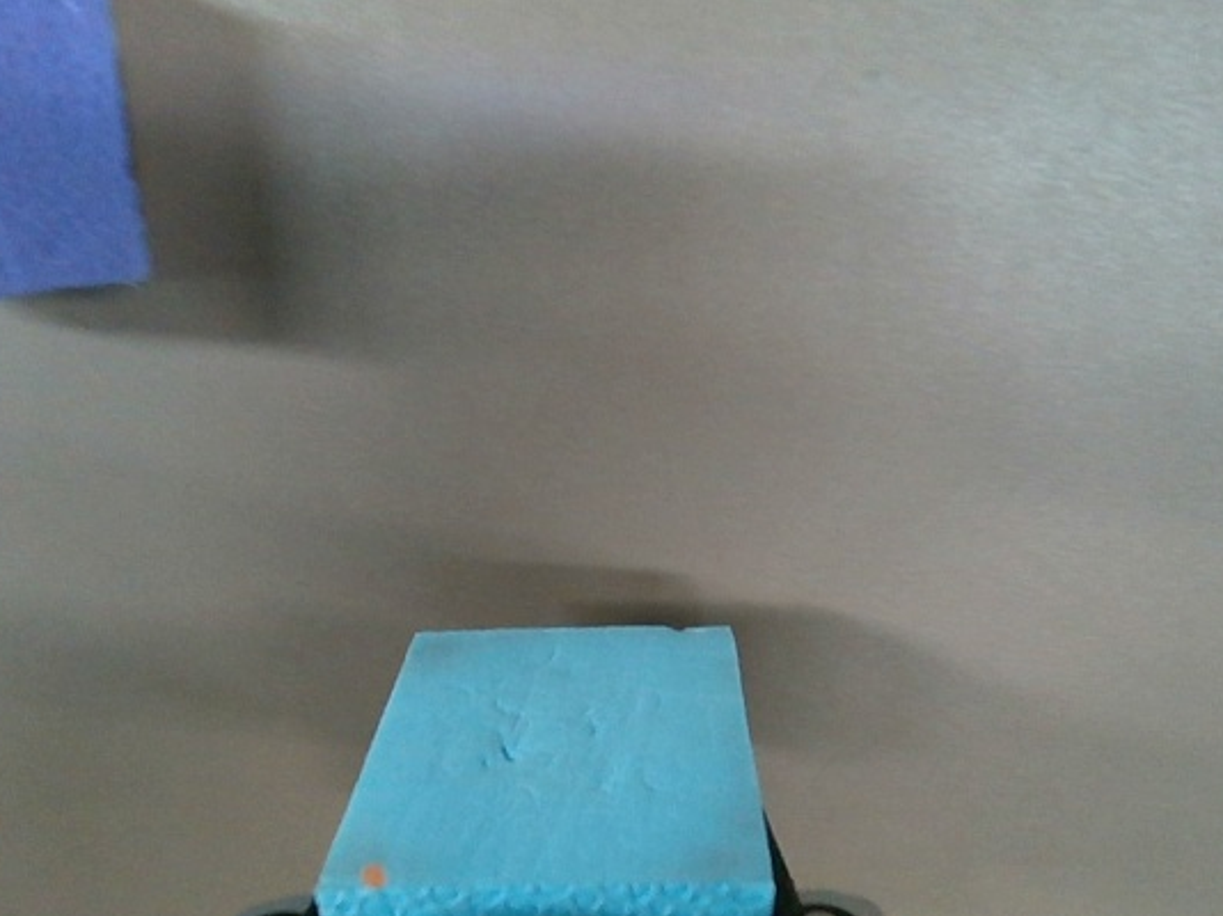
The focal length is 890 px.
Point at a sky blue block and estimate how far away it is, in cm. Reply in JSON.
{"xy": [546, 889], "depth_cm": 10.8}
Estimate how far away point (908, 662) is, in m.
0.19
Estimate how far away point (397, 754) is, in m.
0.13
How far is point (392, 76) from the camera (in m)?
0.17
